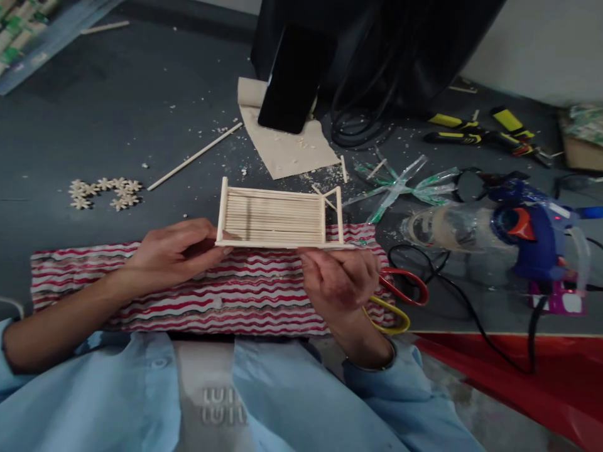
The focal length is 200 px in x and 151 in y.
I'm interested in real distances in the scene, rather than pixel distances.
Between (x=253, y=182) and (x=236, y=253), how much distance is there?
138mm

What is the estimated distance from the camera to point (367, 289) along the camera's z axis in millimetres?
211

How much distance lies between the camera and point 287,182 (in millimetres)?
303

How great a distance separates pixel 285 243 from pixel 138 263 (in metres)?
0.155

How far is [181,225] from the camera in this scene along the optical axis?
0.182m

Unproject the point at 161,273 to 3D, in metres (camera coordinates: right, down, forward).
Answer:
(-0.133, 0.061, 0.167)

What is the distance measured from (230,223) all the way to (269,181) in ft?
0.375

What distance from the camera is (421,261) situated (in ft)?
1.198

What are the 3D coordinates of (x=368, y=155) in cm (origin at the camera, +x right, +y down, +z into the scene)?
(10.7, -15.6, 36.3)

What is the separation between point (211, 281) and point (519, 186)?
0.343 m

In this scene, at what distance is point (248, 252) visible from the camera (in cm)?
25.5

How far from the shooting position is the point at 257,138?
29.5 centimetres

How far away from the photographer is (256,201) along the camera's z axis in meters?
0.242

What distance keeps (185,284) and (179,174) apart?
0.644 feet

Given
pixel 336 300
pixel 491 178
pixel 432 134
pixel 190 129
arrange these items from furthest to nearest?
pixel 432 134 > pixel 190 129 > pixel 491 178 > pixel 336 300

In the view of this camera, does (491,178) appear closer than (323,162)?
Yes

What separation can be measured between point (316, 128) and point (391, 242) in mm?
267

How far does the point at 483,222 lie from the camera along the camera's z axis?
10.45 inches

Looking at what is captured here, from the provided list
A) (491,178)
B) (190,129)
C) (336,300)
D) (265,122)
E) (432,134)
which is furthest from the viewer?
(432,134)

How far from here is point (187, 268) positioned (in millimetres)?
179

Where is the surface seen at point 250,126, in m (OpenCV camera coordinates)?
(-0.079, -0.202, 0.293)

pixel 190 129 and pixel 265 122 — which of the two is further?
pixel 265 122

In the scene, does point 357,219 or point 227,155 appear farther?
point 357,219
